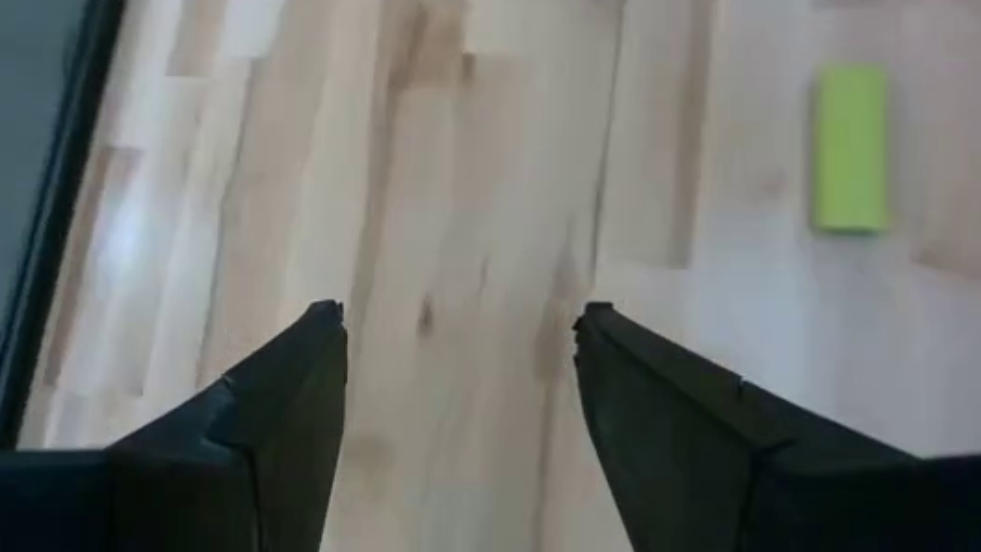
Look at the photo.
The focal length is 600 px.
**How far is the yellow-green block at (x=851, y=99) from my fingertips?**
257 mm

